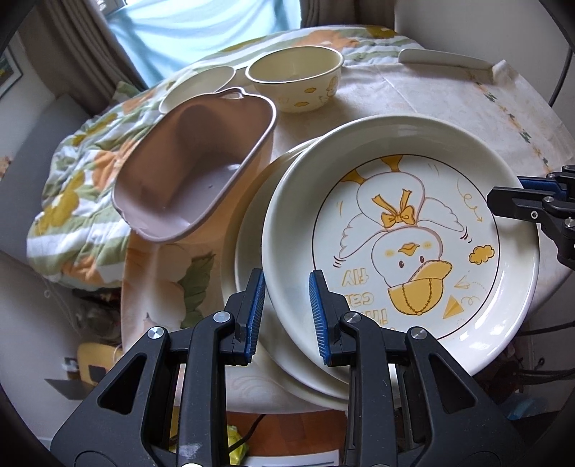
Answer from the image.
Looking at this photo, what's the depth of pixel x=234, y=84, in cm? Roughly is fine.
22 cm

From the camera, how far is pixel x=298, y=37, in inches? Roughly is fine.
30 in

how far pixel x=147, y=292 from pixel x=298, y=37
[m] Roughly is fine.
1.09 m

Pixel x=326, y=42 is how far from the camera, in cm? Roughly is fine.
71 cm

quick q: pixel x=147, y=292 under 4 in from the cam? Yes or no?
No

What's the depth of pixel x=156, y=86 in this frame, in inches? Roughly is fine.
32 in

